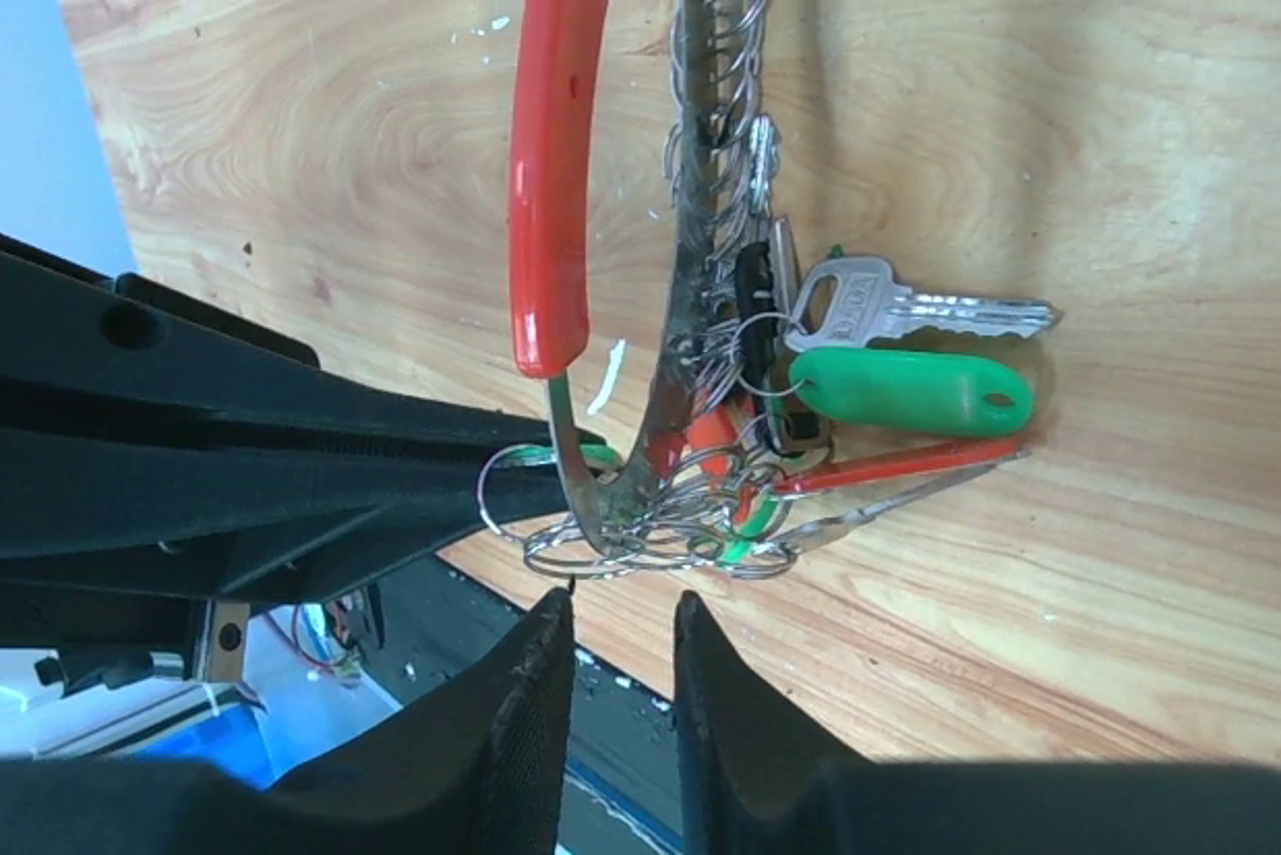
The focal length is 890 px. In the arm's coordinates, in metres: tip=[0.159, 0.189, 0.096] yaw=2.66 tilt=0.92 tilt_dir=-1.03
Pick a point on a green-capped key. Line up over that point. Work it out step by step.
Green-capped key: pixel (913, 392)
Spot straight below the gripper: (867, 494)
Error right in the picture ≈ 0.008 m
Error up in the picture ≈ 0.024 m
Picture right, in the arm's axes = (cos(yaw), sin(yaw)) = (cos(2.66), sin(2.66)) = (-0.886, 0.463)
Picture up, in the arm's axes = (-sin(yaw), cos(yaw)) = (-0.463, -0.886)
Move = error right × picture right + error up × picture up = 0.008 × (-0.886, 0.463) + 0.024 × (-0.463, -0.886) = (-0.018, -0.018) m
Target = tip + move = (0.159, 0.189) + (-0.018, -0.018) = (0.141, 0.171) m
Length of the move = √((-0.018)² + (-0.018)²) = 0.025 m
Lined up before the move (within 0.02 m)? 0.025 ≥ 0.02, so no
